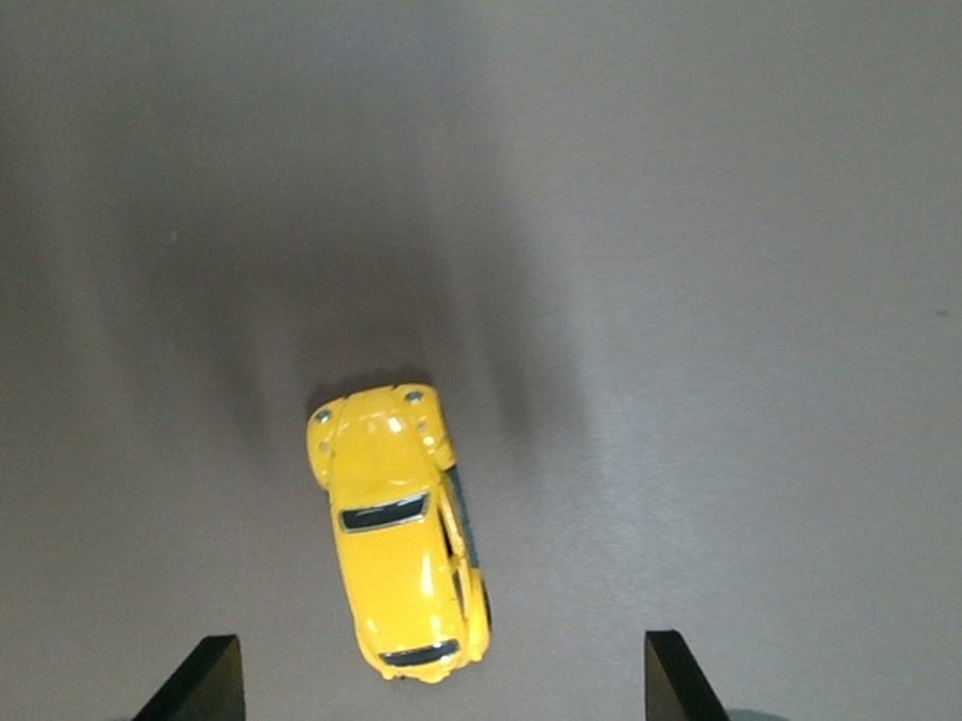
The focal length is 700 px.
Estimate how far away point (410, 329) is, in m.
0.246
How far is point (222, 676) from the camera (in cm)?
13.7
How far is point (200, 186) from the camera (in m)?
0.240
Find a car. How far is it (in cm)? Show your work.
Position in the image: (382, 453)
Edge pixels: (364, 390), (441, 680)
Apparent size = √((441 − 364)² + (680 − 390)²) = 300 px
Real size ≈ 9.5 cm
Distance = focal length × real size / apparent size = 700 × 9.5 / 300 = 22.2 cm
